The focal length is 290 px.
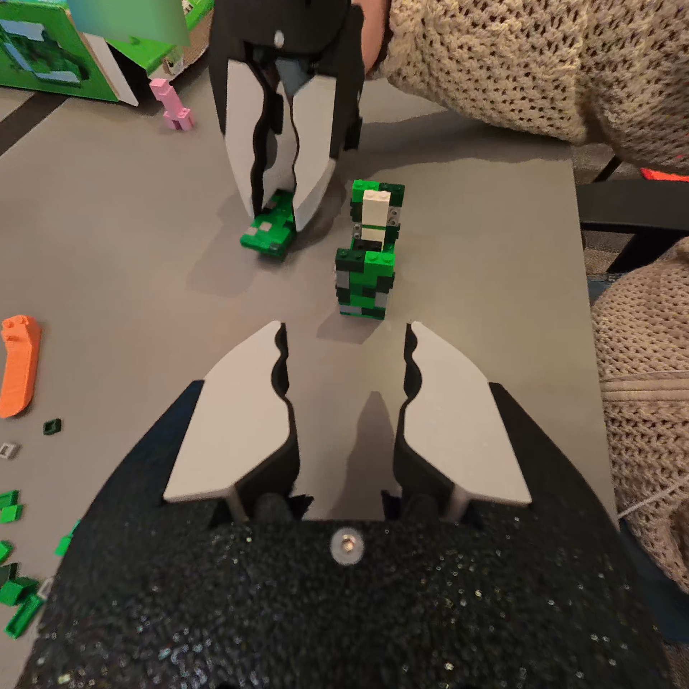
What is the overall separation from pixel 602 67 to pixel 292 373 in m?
0.339

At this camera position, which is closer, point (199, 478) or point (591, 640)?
point (591, 640)

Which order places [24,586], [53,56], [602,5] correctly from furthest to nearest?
[53,56]
[602,5]
[24,586]

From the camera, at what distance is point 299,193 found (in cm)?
20.6

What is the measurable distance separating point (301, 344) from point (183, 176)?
0.221 metres

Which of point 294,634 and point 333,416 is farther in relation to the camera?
point 333,416

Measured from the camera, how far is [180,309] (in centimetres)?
21.6

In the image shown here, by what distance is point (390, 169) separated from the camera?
0.275m

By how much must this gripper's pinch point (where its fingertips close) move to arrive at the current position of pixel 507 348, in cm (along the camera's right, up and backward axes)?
(10.9, -1.2, -5.0)

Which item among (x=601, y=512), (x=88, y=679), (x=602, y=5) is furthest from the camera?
(x=602, y=5)

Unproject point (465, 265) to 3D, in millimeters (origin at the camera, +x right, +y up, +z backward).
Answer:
(94, 62, -225)

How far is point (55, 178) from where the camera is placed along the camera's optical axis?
283 mm

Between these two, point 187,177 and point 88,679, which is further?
point 187,177

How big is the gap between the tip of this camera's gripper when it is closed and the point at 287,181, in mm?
201

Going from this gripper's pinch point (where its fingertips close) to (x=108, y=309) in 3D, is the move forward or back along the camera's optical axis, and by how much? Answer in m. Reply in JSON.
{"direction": "forward", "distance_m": 0.073}

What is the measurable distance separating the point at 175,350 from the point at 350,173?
21.9 centimetres

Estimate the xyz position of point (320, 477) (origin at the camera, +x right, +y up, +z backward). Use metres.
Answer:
(-0.013, -0.076, -0.165)

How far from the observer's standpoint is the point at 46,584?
144 millimetres

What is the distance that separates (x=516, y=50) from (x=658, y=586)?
0.459m

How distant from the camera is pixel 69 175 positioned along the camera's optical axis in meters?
0.285

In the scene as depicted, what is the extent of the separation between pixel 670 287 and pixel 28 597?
0.499 metres

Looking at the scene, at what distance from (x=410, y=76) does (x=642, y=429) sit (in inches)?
13.50

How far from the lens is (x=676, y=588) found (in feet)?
0.810

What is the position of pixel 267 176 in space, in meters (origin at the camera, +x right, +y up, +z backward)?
(-0.073, 0.161, -0.277)

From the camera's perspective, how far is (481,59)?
229mm

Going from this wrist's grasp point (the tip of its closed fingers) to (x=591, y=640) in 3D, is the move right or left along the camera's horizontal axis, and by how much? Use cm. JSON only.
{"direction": "right", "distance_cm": 3.4}

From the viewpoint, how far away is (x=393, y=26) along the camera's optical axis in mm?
213
